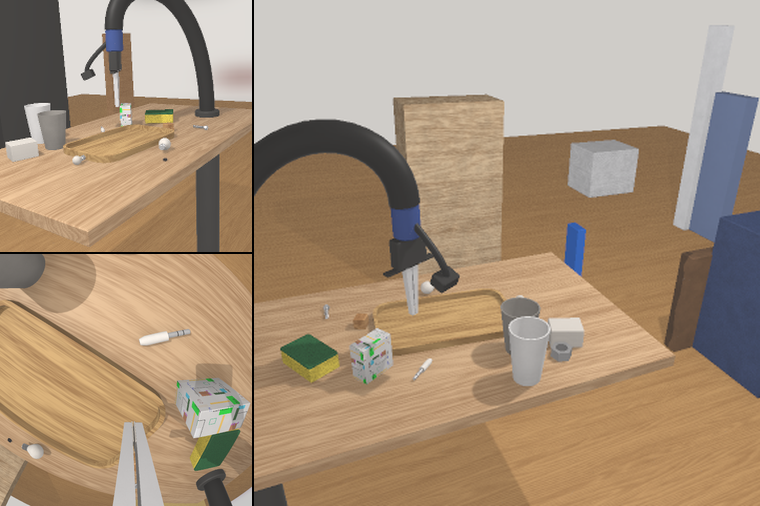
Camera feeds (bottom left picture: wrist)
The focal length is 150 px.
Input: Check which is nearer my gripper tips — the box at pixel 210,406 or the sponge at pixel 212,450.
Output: Closest is the box.
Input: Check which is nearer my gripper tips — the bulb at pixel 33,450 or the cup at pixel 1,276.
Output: Closest is the cup.
